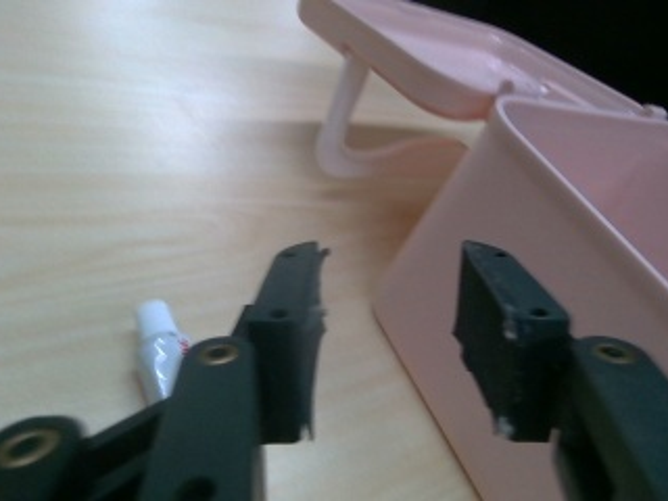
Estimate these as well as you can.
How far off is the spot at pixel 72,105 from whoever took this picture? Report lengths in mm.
269
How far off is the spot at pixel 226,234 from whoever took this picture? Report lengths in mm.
255
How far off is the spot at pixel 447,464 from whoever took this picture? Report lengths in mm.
217
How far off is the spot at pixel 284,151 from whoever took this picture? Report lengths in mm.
330
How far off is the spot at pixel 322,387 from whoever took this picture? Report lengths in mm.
218
